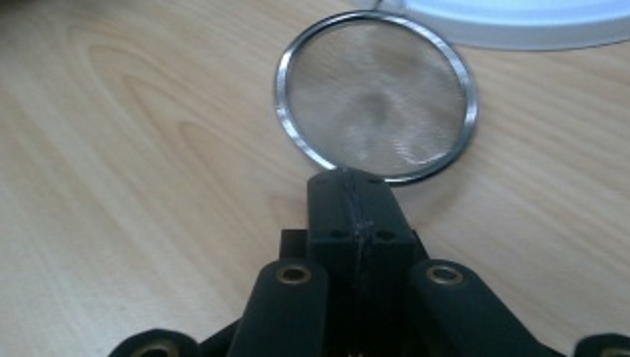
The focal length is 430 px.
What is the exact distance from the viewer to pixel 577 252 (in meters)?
0.134

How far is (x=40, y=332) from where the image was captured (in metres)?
0.145

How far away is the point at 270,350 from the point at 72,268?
132mm

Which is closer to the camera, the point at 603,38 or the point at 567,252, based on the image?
the point at 567,252

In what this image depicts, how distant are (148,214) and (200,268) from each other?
0.034 meters

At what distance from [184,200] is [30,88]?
4.85 inches

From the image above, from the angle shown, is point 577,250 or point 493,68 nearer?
point 577,250

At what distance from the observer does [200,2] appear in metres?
0.237

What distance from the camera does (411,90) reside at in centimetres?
16.6

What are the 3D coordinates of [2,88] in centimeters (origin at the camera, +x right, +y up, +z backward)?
(-16.5, 4.8, -22.3)

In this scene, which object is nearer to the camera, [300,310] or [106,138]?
[300,310]

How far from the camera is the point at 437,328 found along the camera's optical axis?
0.204 ft

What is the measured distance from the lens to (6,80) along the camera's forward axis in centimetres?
22.6

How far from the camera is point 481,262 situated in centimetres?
13.6

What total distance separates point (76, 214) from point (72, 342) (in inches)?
2.04

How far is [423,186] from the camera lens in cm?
15.4

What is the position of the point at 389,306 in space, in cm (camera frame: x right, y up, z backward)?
(1.4, -2.4, -8.1)
